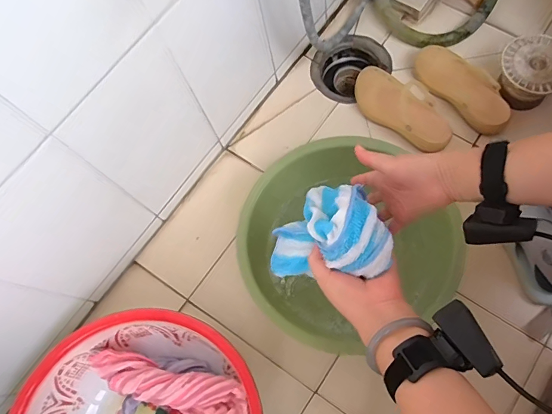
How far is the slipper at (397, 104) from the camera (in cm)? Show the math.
Edge pixels: (356, 81), (451, 137)
Actual size across the view ≈ 23.5 cm
Size in the image = √((451 − 356)² + (137 − 81)²) = 110 px
Focal length ≈ 400 px
Depth = focal length × actual size ÷ size in the image = 400 × 23.5 ÷ 110 = 85.5 cm
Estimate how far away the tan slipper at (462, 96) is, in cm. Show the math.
Edge pixels: (420, 50), (505, 125)
Actual size across the view ≈ 24.6 cm
Size in the image = √((505 − 420)² + (125 − 50)²) = 113 px
Depth = focal length × actual size ÷ size in the image = 400 × 24.6 ÷ 113 = 87.1 cm
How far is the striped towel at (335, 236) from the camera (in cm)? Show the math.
Edge pixels: (273, 233), (391, 234)
Actual size across the view ≈ 13.8 cm
Size in the image = √((391 − 273)² + (234 − 233)²) = 118 px
Depth = focal length × actual size ÷ size in the image = 400 × 13.8 ÷ 118 = 46.8 cm
